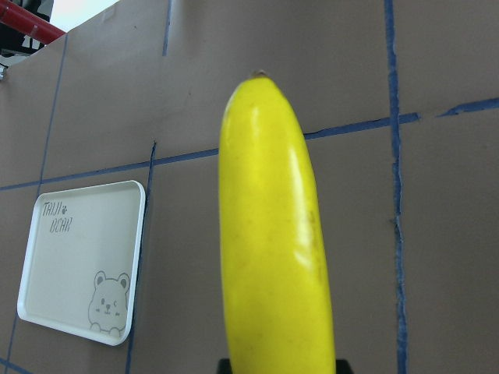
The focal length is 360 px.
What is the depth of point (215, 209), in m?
0.518
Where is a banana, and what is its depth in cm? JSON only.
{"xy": [277, 313], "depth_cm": 11.9}
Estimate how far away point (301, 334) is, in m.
0.119
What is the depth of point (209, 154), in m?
0.547
